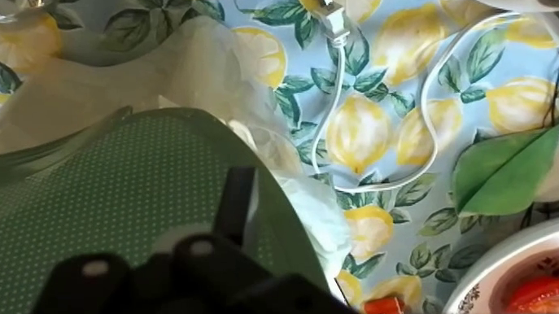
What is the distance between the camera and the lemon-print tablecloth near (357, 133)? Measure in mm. 599 mm
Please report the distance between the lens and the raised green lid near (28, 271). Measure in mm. 237 mm
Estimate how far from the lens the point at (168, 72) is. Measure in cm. 43.1 cm
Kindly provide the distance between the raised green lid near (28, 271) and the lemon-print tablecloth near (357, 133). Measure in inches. 16.0 in
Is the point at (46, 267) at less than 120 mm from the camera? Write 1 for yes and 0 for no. 0
